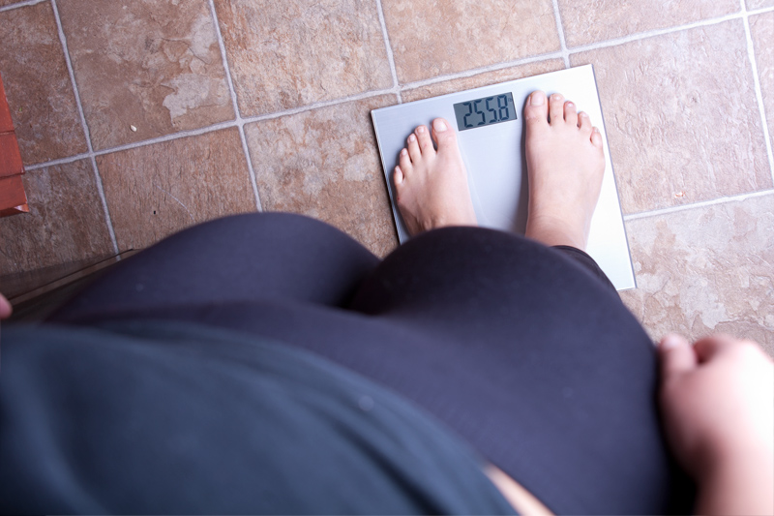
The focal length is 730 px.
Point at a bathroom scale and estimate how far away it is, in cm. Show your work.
Location: (506, 156)
Edges: (374, 109), (622, 218)
Size in the image = sqrt((622 - 374)**2 + (218 - 109)**2) = 271 px
Physical size ~ 36.0 cm
Depth = focal length * physical size / size in the image = 730 * 36.0 / 271 = 97.0 cm
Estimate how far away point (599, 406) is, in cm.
51.0
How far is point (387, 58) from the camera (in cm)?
97.0
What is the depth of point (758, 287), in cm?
96.0
